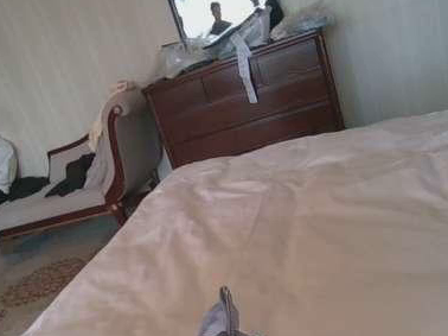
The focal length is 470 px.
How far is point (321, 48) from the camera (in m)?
2.661
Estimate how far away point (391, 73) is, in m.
3.081
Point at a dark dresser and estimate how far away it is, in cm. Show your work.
Position in the image: (205, 115)
Endpoints: (157, 123), (333, 79)
Size in the image = sqrt((333 - 157)**2 + (123 - 79)**2) = 181 px
Actual size ~ 114.8 cm
Depth = focal length * actual size / size in the image = 470 * 114.8 / 181 = 298.1 cm
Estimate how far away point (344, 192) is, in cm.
96.5
